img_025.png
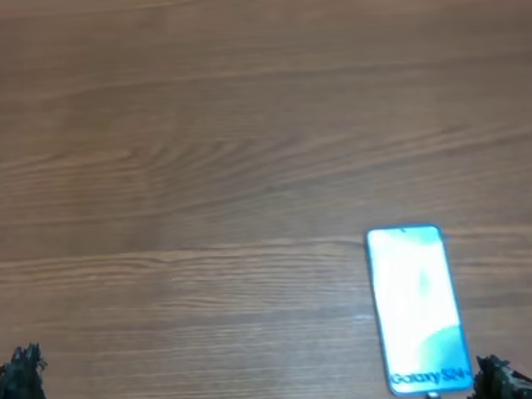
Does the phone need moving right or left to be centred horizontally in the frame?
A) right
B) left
B) left
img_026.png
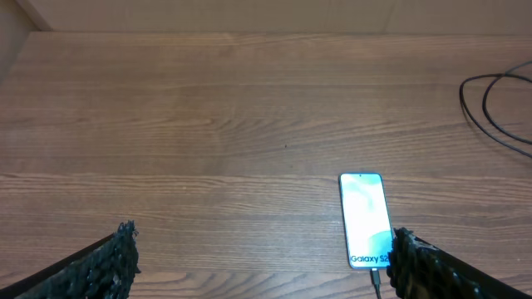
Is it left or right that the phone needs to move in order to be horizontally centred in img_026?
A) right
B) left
B) left
